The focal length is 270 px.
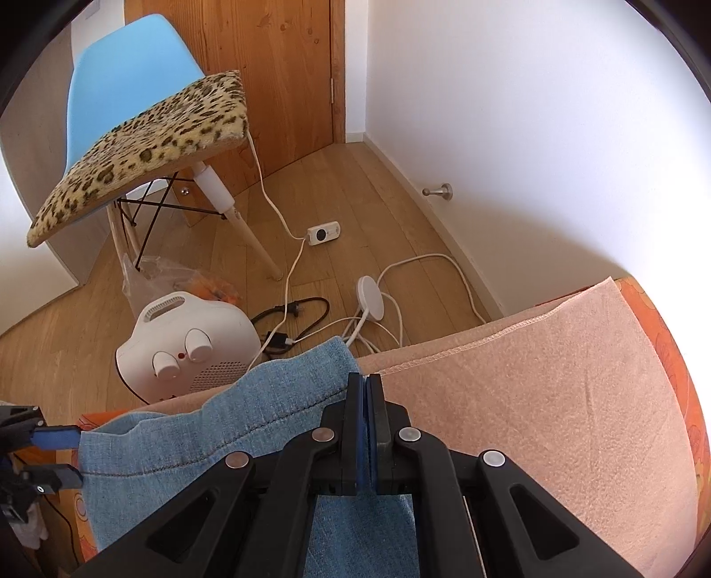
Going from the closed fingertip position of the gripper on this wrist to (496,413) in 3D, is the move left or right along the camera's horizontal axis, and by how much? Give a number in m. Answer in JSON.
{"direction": "right", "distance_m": 0.078}

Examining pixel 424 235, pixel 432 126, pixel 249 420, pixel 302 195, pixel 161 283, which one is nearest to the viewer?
pixel 249 420

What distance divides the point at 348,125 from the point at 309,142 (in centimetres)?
20.8

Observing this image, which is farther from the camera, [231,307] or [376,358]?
[231,307]

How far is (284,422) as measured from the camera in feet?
0.396

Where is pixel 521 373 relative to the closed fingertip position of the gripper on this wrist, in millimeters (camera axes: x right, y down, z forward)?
(103, 6, 19)

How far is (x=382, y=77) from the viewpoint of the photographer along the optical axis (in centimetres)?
71.4

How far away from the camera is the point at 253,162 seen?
85.9cm

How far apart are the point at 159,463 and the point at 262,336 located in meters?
0.459

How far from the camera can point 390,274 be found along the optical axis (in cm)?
64.3

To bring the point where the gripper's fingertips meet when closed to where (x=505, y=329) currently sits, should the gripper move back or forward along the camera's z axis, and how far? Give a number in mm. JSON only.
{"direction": "forward", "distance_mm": 39}

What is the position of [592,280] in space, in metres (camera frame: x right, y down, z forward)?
(0.355, -0.040, 0.301)

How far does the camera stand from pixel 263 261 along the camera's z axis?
60.8cm

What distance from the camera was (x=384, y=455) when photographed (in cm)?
7.3

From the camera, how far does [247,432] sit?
11.8cm

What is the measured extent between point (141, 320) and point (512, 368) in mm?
438

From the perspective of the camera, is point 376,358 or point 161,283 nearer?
point 376,358

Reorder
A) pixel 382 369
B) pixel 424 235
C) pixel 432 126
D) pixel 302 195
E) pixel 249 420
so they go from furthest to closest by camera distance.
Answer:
1. pixel 302 195
2. pixel 424 235
3. pixel 432 126
4. pixel 382 369
5. pixel 249 420

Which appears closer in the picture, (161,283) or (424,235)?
(161,283)

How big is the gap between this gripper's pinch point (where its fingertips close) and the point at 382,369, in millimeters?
31

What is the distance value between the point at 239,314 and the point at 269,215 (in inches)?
20.14

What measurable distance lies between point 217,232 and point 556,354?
2.887 feet

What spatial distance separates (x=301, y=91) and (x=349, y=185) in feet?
1.501

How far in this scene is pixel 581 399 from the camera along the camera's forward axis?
132 mm

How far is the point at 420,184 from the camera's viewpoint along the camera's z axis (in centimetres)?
75.5

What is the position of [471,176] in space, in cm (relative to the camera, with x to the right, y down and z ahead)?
(25.0, -28.8, 51.9)

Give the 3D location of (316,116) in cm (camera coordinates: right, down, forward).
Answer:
(-17.2, -79.6, 93.6)
